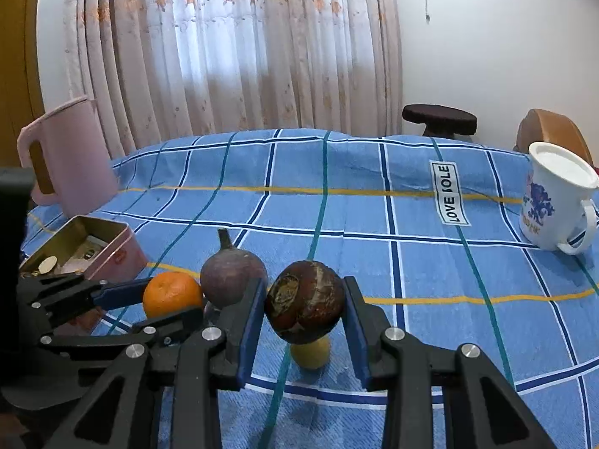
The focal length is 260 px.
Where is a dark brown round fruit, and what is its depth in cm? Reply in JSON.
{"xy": [303, 302], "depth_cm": 9.8}
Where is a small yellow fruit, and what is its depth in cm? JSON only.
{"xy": [312, 353], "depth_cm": 13.7}
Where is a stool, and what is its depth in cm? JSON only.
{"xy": [438, 120], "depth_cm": 156.8}
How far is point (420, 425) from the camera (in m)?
0.040
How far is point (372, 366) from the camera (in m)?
0.066
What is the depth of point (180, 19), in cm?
80.4
